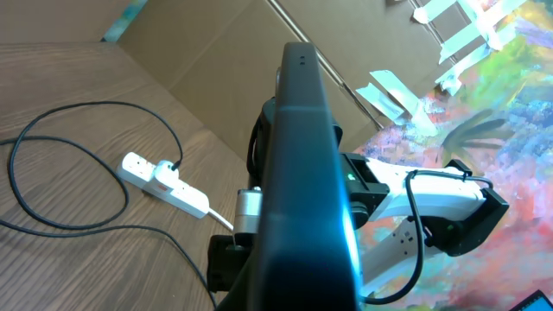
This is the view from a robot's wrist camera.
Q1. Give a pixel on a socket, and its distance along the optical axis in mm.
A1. (164, 180), 543 mm

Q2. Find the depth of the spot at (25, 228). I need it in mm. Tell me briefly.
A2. Roughly 342 mm from the viewpoint.

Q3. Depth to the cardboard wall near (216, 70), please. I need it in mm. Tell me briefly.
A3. Depth: 920 mm.

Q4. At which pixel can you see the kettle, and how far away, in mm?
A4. The camera can't see the kettle from here.

